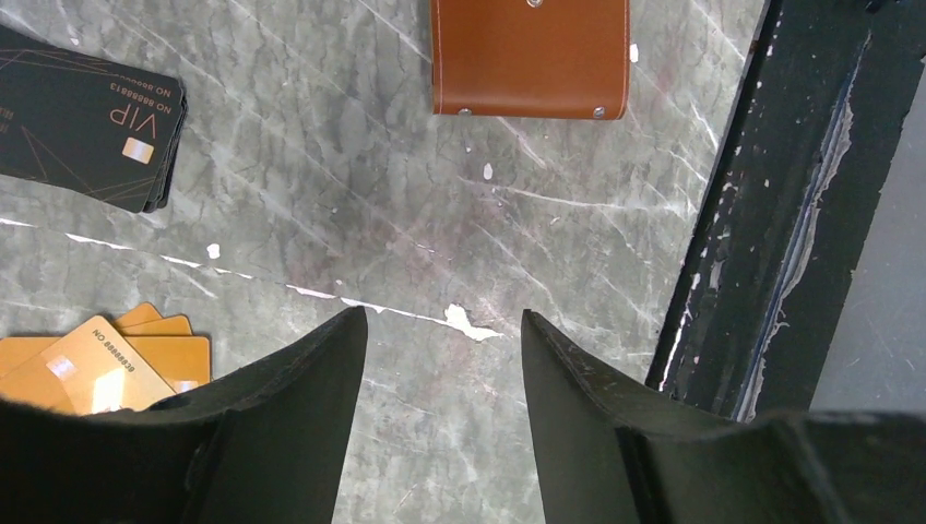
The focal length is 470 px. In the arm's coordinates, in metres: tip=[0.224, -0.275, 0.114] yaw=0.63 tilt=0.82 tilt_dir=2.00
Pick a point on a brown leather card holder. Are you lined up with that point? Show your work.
Brown leather card holder: at (532, 55)
Going straight down, the gripper lands at: (409, 281)
Error right in the picture ≈ 0.059 m
Error up in the picture ≈ 0.114 m
Picture right, in the arm's axes = (cos(yaw), sin(yaw)) = (cos(0.63), sin(0.63)) = (0.808, 0.589)
Picture up, in the arm's axes = (-sin(yaw), cos(yaw)) = (-0.589, 0.808)
Move = error right × picture right + error up × picture up = 0.059 × (0.808, 0.589) + 0.114 × (-0.589, 0.808) = (-0.019, 0.127) m
New position = tip + move = (0.224, -0.275) + (-0.019, 0.127) = (0.205, -0.148) m
Distance to move = √((-0.019)² + 0.127²) = 0.128 m
Lined up (within 0.02 m)? 0.128 ≥ 0.02, so no
